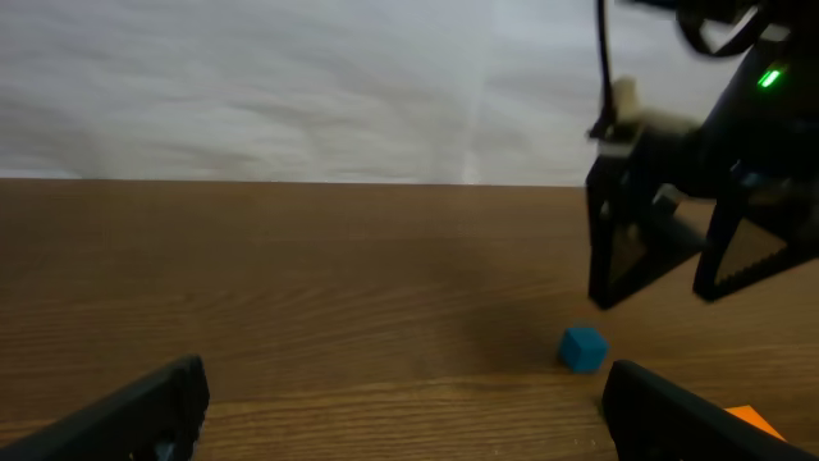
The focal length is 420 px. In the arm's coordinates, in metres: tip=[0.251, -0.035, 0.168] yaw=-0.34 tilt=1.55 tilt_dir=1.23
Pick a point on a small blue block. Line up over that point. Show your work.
Small blue block: pixel (584, 346)
Going straight down, the gripper lands: below the image
Gap right in the image ≈ 0.155 m
Gap up in the image ≈ 0.198 m
Image right, in the arm's axes = (cos(yaw), sin(yaw)) = (cos(-0.34), sin(-0.34)) = (0.943, -0.333)
Image up, in the arm's axes = (-sin(yaw), cos(yaw)) = (0.333, 0.943)
Move = gap right × image right + gap up × image up = 0.155 × (0.943, -0.333) + 0.198 × (0.333, 0.943) = (0.212, 0.135) m
Goal = tip + move = (0.251, -0.035) + (0.212, 0.135) = (0.463, 0.100) m
Distance to move = √(0.212² + 0.135²) = 0.251 m
Lined up to begin with (within 0.02 m)? 0.251 ≥ 0.02, so no
